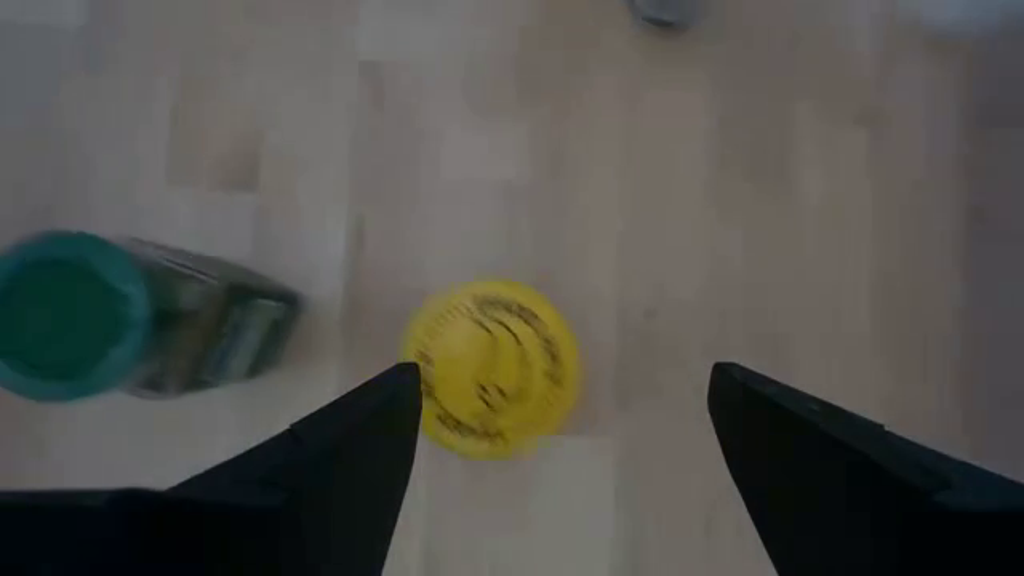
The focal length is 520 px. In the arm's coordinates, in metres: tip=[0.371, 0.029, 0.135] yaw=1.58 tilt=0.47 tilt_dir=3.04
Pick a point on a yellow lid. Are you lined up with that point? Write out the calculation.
Yellow lid: pixel (488, 365)
Going straight down, the gripper lands at: (551, 369)
Error right in the image ~ -0.016 m
Error up in the image ~ 0.001 m
Image right, in the arm's axes = (cos(yaw), sin(yaw)) = (cos(1.58), sin(1.58)) = (-0.009, 1.000)
Image up, in the arm's axes = (-sin(yaw), cos(yaw)) = (-1.000, -0.009)
Move = error right * image right + error up * image up = -0.016 * (-0.009, 1.000) + 0.001 * (-1.000, -0.009) = (-0.001, -0.016) m
Goal = tip + move = (0.371, 0.029) + (-0.001, -0.016) = (0.370, 0.013) m
Length of the move = sqrt((-0.001)**2 + (-0.016)**2) = 0.016 m
Lined up (within 0.02 m)? 0.016 < 0.02, so yes
